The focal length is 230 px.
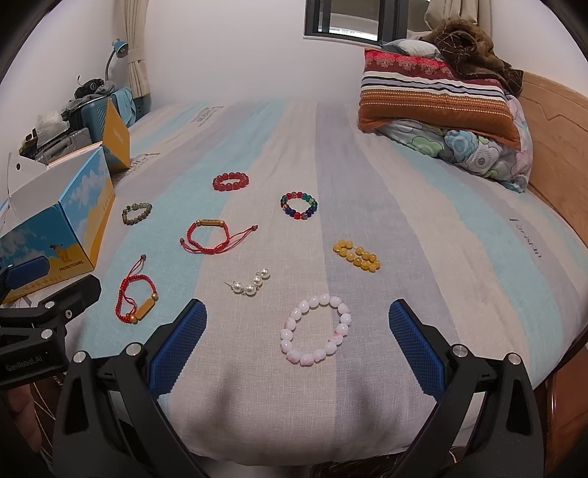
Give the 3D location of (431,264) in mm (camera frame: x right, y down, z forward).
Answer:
(181, 34, 274)

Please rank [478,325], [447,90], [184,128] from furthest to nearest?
1. [184,128]
2. [447,90]
3. [478,325]

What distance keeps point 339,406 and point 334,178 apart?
39.9cm

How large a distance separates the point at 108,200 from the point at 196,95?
1067mm

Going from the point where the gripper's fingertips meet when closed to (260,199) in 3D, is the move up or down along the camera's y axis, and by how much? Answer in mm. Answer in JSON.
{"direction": "up", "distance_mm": 102}

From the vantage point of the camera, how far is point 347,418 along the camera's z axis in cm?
13.9

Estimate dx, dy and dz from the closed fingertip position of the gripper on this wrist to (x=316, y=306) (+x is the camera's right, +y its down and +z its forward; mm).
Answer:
(16, 31, 93)

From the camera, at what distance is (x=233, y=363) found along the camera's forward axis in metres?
0.171

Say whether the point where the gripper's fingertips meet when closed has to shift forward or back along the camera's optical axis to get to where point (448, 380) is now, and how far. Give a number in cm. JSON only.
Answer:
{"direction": "back", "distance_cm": 7.5}

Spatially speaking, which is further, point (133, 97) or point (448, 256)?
point (133, 97)

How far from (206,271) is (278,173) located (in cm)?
27.9

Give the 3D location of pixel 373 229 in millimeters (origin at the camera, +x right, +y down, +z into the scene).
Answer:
(108, -15, 322)

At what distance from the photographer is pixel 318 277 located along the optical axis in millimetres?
250

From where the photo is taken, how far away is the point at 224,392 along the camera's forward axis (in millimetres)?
150

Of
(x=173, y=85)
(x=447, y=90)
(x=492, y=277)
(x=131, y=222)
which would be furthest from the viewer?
(x=173, y=85)

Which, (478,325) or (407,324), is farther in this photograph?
(478,325)

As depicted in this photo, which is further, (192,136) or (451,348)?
(192,136)

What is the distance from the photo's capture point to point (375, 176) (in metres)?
0.479

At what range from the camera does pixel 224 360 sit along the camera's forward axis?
0.562ft

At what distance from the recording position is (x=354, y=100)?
1062 millimetres

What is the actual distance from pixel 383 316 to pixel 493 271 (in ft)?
0.753

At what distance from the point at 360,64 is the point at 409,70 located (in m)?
0.394

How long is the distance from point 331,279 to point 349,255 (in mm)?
43

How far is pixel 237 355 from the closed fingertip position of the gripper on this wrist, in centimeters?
9.9

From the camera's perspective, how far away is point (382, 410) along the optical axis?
0.465 feet

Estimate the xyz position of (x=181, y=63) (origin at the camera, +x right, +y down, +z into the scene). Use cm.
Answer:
(-68.8, -102.2, 88.0)

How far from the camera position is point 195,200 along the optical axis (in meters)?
0.353
